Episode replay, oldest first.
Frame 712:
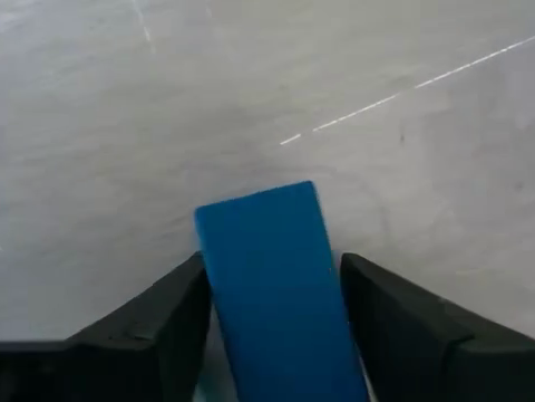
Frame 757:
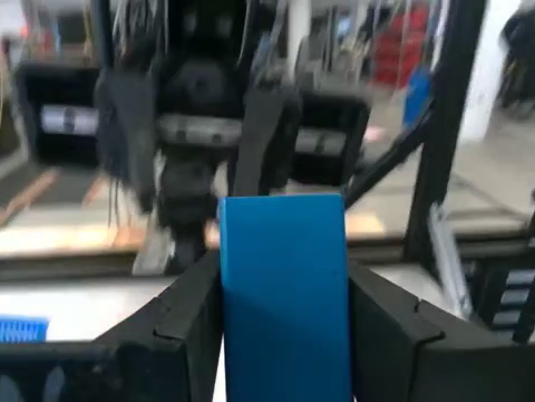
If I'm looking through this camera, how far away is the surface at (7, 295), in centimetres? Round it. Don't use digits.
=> forty-nine centimetres
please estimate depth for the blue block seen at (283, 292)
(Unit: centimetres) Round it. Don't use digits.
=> eight centimetres
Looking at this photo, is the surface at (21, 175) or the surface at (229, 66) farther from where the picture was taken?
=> the surface at (21, 175)
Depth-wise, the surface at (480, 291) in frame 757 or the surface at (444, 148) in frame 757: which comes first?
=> the surface at (444, 148) in frame 757
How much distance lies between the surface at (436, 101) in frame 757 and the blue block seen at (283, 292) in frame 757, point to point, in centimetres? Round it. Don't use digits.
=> forty-seven centimetres
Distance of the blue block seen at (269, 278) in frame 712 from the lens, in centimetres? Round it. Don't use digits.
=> eight centimetres
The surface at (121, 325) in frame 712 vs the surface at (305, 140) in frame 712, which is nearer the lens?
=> the surface at (121, 325) in frame 712
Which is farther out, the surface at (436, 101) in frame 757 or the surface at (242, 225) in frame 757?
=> the surface at (436, 101) in frame 757
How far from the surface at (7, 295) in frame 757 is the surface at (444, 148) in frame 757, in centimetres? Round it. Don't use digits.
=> sixty-five centimetres
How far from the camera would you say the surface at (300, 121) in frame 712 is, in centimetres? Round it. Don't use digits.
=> eleven centimetres
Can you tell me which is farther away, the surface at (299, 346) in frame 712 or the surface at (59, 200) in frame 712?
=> the surface at (59, 200) in frame 712
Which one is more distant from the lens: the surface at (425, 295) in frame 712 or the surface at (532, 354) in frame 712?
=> the surface at (425, 295) in frame 712
